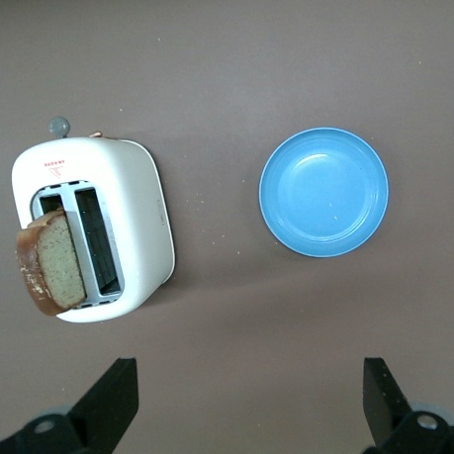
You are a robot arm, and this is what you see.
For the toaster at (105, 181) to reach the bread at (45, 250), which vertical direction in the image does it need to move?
down
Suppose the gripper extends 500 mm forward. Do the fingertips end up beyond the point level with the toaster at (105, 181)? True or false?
true
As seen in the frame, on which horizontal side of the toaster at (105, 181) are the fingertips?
right
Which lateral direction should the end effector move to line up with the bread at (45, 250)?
left
